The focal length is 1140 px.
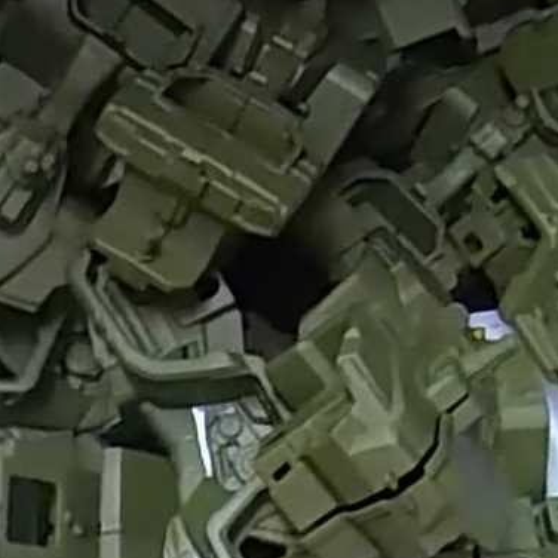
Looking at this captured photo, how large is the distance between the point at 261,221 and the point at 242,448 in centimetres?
8.5

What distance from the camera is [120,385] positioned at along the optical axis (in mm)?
417

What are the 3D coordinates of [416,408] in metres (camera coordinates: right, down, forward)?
(0.041, 0.039, 0.346)

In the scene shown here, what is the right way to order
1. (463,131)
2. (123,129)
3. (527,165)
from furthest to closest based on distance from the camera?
(463,131) > (527,165) > (123,129)

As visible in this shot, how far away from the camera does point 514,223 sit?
0.516 metres

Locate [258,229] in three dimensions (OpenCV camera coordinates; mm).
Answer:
(-7, -17, 400)

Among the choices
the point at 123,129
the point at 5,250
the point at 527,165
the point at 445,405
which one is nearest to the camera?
the point at 445,405

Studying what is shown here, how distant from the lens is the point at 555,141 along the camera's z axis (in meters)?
0.554

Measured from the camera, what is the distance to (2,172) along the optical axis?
43.0 centimetres

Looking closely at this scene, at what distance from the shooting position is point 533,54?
1.674 feet

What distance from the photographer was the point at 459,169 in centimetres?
55.1

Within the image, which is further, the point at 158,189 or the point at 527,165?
the point at 527,165

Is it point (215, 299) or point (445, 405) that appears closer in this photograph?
point (445, 405)

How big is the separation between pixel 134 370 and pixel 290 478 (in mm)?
86

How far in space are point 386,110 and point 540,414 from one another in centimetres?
22.7

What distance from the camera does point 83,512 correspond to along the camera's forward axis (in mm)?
409

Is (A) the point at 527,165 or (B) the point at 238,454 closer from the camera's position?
(B) the point at 238,454

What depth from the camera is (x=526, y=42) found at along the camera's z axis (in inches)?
19.89

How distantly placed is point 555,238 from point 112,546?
22.5 cm

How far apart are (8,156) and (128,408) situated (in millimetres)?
105

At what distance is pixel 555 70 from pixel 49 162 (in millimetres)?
232

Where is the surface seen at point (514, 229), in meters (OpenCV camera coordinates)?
(0.107, -0.023, 0.516)

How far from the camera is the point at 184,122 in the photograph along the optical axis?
414mm
